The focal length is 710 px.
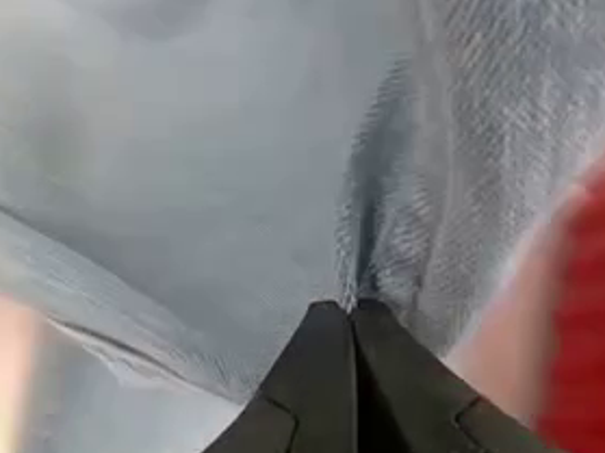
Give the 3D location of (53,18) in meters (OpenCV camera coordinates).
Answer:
(-0.140, -0.116, 0.385)

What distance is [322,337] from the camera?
0.298ft

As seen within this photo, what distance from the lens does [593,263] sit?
418 millimetres

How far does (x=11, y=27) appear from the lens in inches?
14.87

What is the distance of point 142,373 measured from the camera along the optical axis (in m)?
0.366

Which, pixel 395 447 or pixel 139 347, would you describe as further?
pixel 139 347

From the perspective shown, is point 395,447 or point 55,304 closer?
point 395,447

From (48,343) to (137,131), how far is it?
120mm

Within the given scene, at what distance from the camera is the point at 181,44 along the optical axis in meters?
0.387

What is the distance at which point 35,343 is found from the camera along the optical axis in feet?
1.166

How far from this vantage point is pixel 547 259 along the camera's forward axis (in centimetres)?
46.7

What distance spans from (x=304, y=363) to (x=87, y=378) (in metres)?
0.306

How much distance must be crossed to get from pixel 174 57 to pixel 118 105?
42 mm

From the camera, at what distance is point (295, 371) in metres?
0.080

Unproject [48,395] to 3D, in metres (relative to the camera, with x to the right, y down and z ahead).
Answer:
(-0.129, 0.086, 0.352)

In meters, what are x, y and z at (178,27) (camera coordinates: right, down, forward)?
(-0.070, -0.112, 0.391)

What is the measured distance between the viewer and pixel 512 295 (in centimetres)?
45.7

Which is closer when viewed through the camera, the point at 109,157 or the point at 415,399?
the point at 415,399

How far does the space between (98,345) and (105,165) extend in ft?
0.308

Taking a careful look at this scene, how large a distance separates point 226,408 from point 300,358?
1.020 ft

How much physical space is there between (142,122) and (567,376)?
280 millimetres
